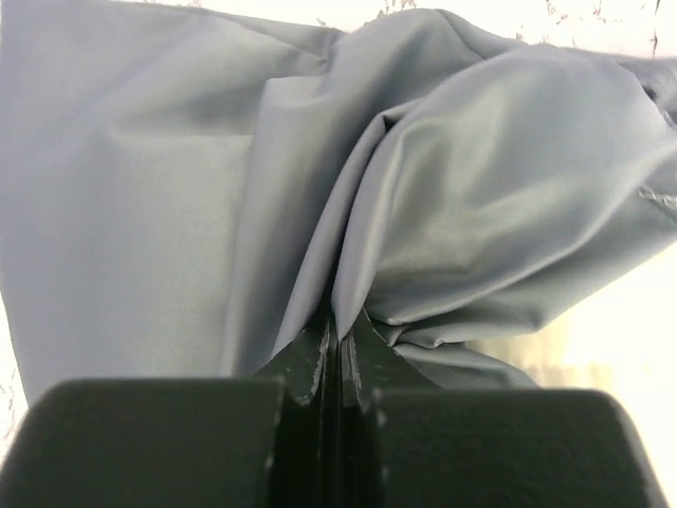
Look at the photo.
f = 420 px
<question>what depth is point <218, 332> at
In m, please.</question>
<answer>0.180</answer>
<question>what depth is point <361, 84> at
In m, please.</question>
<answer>0.167</answer>
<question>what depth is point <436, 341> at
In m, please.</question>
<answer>0.158</answer>
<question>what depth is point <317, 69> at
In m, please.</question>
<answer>0.188</answer>
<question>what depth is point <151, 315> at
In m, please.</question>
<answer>0.184</answer>
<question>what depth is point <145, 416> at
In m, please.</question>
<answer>0.032</answer>
